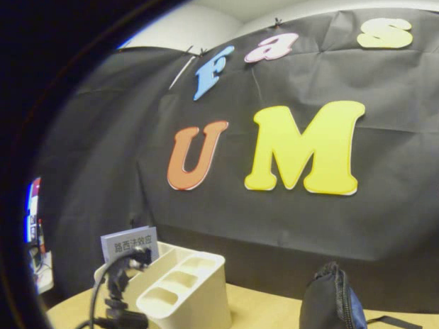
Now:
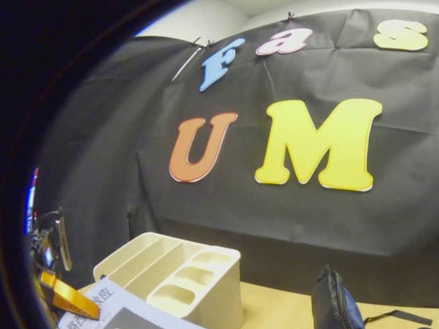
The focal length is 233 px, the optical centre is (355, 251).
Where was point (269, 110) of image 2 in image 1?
[256, 117]
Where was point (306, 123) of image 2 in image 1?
[290, 128]
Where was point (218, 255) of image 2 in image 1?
[205, 260]
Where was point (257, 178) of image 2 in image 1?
[247, 184]
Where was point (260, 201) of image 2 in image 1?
[250, 207]
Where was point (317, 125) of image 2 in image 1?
[301, 130]
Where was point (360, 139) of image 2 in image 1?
[344, 142]
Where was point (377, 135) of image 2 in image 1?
[361, 137]
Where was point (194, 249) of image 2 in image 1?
[184, 254]
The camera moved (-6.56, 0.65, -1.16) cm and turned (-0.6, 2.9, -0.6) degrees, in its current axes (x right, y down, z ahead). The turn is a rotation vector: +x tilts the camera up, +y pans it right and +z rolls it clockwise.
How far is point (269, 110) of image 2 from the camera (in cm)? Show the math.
Match in image 1: (256, 117)
Lens distortion: too large to triangulate
Depth: about 56.7 cm
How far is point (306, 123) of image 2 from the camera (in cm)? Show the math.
Match in image 1: (290, 128)
Lens distortion: too large to triangulate
Depth: about 56.2 cm
